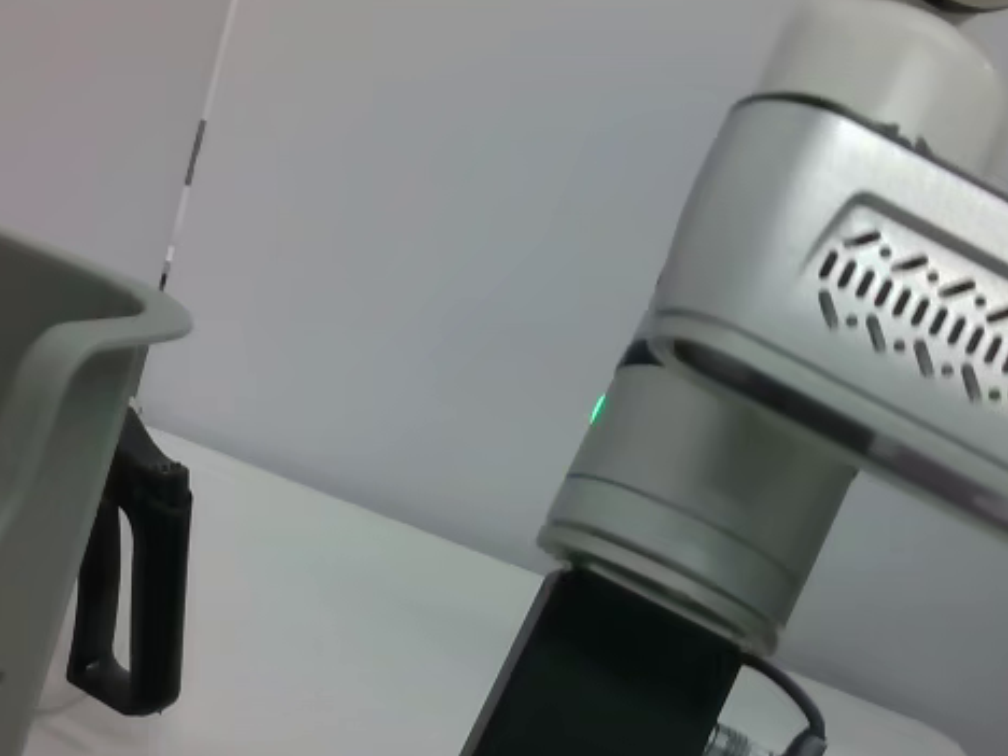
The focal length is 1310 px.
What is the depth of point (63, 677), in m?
0.51
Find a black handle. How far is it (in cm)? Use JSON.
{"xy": [149, 487], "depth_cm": 44.4}
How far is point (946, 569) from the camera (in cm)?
82.7
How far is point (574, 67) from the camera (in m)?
0.80
